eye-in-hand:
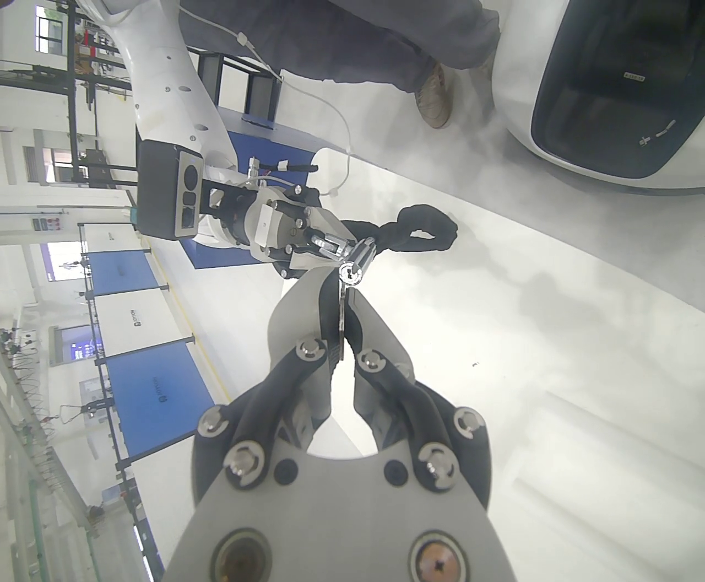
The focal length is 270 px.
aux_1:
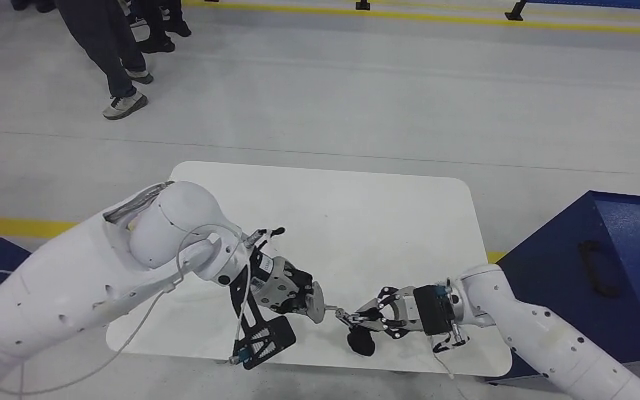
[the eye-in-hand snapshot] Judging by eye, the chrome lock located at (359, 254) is 0.19 m from the camera.
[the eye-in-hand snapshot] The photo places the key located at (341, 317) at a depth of 0.12 m.
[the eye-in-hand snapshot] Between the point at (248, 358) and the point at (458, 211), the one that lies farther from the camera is the point at (248, 358).
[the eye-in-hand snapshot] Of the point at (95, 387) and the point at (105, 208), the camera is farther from the point at (105, 208).
